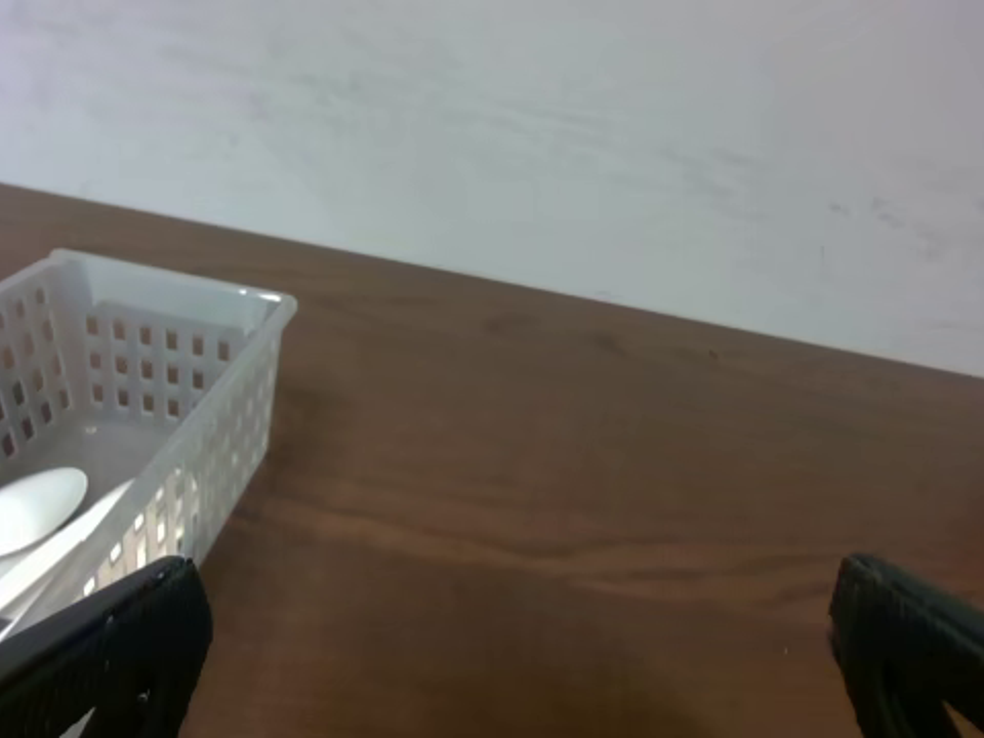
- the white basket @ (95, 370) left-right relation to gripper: left
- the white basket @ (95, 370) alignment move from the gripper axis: left by 21.6 cm; down by 7.4 cm
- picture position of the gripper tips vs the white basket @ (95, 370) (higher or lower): lower
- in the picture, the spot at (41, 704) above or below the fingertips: below
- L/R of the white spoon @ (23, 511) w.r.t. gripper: left
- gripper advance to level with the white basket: 24.0 cm
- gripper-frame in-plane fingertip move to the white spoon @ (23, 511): left by 21.5 cm; down by 10.9 cm
